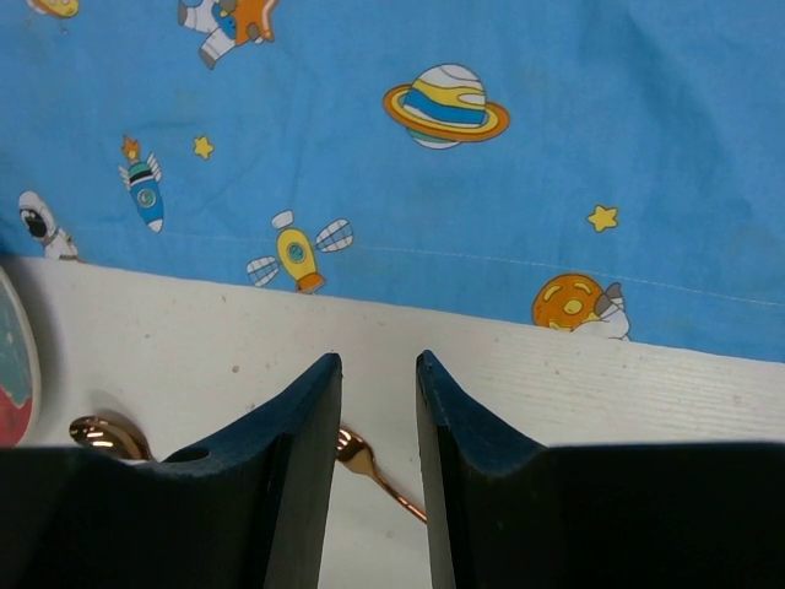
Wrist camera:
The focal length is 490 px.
Looking at this photo, what's the depth of the fork at (356, 453)? Tell me briefly. Close to 11.6 inches.
Looking at this photo, what's the depth of the copper spoon at (113, 436)? Tell me briefly. Close to 13.4 inches.
Looking at this photo, what's the depth of the cloth at (562, 165)? Tell me briefly. Close to 8.5 inches.
The gripper needs to line up with the copper spoon at (113, 436); what side-to-side move does that take? Tell me briefly. Close to 7.6 inches to the left.
am I lined up on the cloth at (562, 165) to within 2 inches
Answer yes or no. no
Should the hand be moved left or right to match up with the fork at (356, 453)? Tell me briefly. Left, I think.
